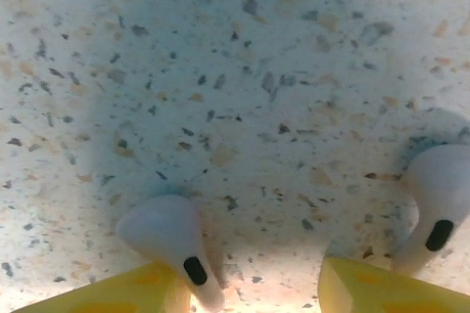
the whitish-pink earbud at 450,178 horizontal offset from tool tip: Right by 1.3 inches.
